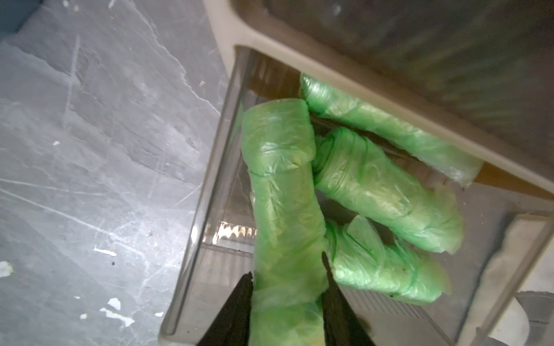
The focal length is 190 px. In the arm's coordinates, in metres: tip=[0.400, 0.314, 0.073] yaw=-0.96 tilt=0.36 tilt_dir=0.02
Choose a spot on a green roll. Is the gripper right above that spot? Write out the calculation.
Green roll: at (439, 154)
Where the gripper would land: (284, 284)
Error right in the image ≈ 0.088 m
Error up in the image ≈ 0.058 m
Image right, in the arm's axes = (cos(yaw), sin(yaw)) = (cos(-0.96), sin(-0.96)) = (0.574, -0.819)
Image up, in the arm's axes = (-sin(yaw), cos(yaw)) = (0.819, 0.574)
Move = error right · image right + error up · image up = 0.088 · (0.574, -0.819) + 0.058 · (0.819, 0.574) = (0.098, -0.039) m
Target = tip + move = (0.400, 0.314) + (0.098, -0.039) = (0.498, 0.275) m
Distance to move = √(0.098² + (-0.039)²) = 0.105 m
Lined up (within 0.02 m)? 0.105 ≥ 0.02, so no
